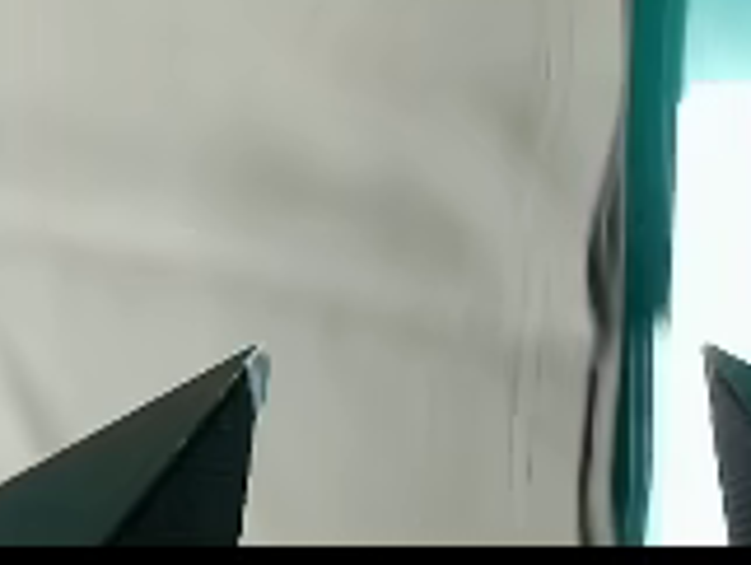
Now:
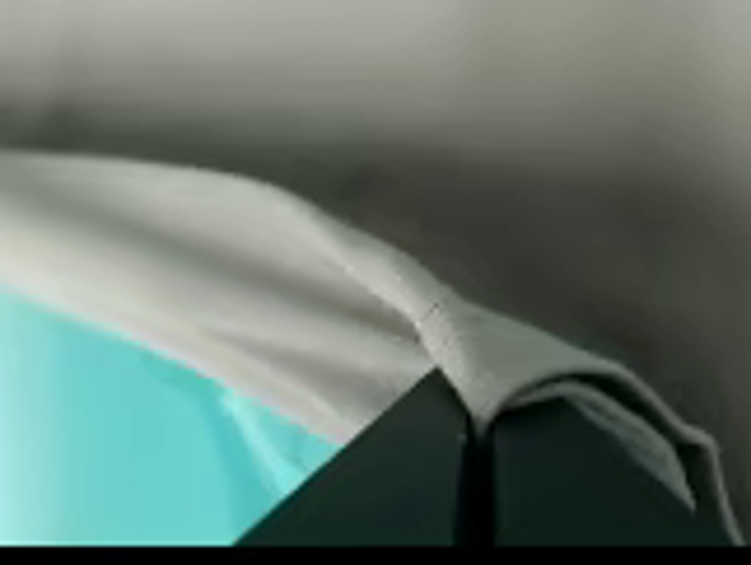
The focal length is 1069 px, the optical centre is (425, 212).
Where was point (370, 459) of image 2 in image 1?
on the gripper
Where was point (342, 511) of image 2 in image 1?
on the gripper
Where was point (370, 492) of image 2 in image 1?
on the gripper
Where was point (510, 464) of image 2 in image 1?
on the gripper
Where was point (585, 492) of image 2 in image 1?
on the gripper
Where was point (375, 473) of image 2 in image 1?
on the gripper
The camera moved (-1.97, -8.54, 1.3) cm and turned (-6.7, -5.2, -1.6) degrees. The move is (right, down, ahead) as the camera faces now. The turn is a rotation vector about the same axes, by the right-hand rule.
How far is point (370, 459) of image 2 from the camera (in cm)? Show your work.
In image 1: it moves with the camera, so can't triangulate
Estimated depth ≈ 12.3 cm
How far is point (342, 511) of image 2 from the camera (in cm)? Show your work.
In image 1: it moves with the camera, so can't triangulate
Estimated depth ≈ 11.1 cm
